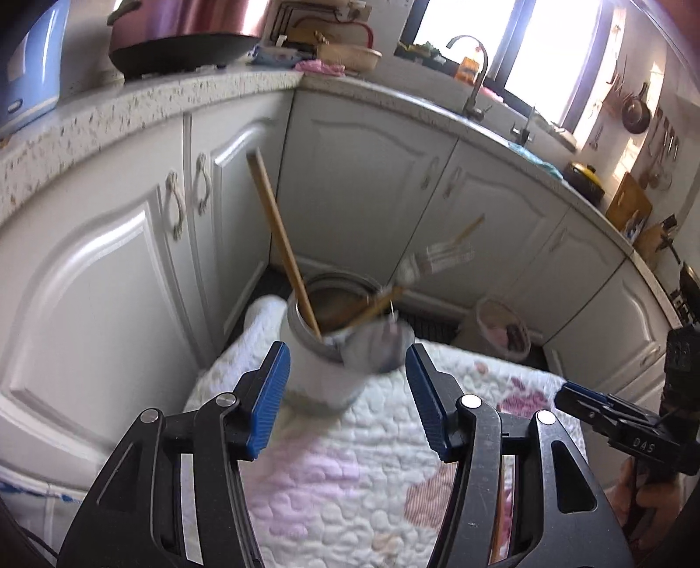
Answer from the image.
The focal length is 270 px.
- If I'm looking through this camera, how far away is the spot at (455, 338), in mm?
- 983 mm
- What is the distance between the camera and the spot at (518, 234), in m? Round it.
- 0.76 m
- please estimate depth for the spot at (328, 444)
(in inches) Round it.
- 10 in
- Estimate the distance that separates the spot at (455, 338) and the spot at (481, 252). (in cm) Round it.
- 35 cm
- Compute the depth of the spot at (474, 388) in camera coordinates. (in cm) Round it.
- 33 cm
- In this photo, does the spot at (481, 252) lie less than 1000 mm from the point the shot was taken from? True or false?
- true
